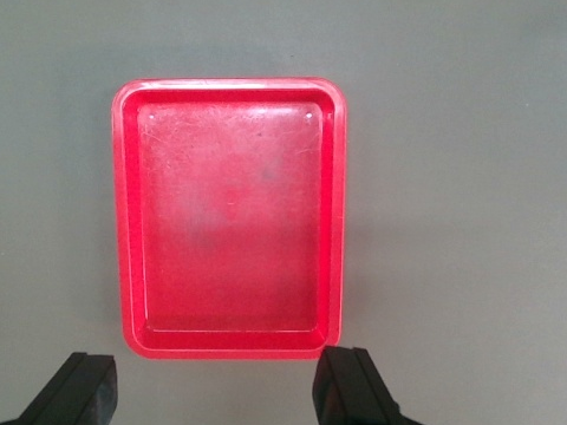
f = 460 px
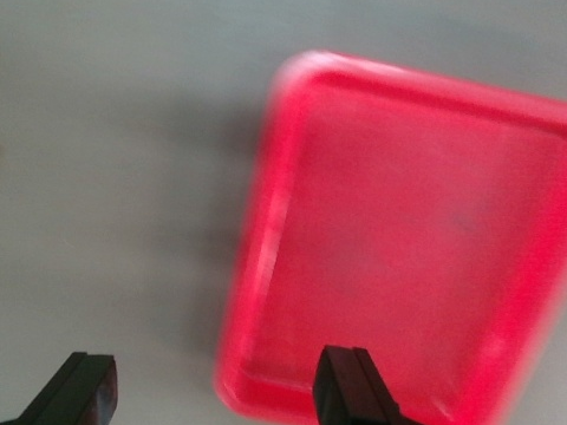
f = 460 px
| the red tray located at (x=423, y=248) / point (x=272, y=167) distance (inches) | 6.2 |
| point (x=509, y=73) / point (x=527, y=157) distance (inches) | 2.8 |
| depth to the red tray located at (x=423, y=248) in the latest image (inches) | 16.2 |
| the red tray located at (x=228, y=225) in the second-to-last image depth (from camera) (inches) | 22.1 |
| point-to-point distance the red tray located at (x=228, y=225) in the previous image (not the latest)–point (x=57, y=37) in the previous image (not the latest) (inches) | 11.9 |
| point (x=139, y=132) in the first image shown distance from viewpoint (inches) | 21.2 |
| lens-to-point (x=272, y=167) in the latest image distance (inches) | 14.2 |
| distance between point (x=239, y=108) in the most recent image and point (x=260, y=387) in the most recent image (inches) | 10.5 |
